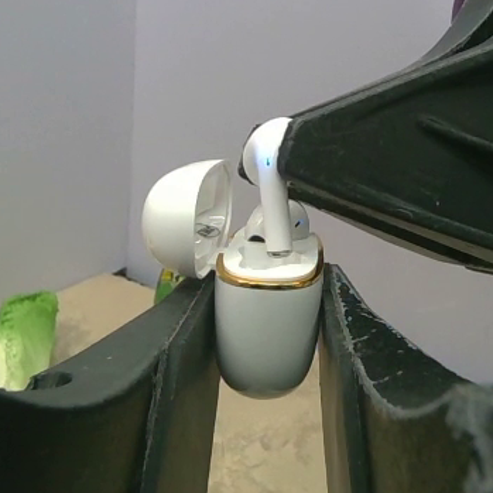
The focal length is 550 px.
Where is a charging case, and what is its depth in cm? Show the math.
Pixel: (266, 297)
Opposite edges: (187, 165), (307, 372)
Span in pixels = sqrt((307 - 187)**2 + (372 - 165)**2) = 239 px
Physical span ~ 5.1 cm
Depth = focal length * physical span / span in pixels = 550 * 5.1 / 239 = 11.7 cm
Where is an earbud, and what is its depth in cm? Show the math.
Pixel: (262, 146)
Opposite edges: (266, 123), (268, 253)
Span in pixels = sqrt((268 - 266)**2 + (253 - 123)**2) = 130 px
Physical span ~ 2.9 cm
Depth = focal length * physical span / span in pixels = 550 * 2.9 / 130 = 12.3 cm
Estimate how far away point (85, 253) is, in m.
0.873
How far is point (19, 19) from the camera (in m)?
0.685
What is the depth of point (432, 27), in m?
0.671
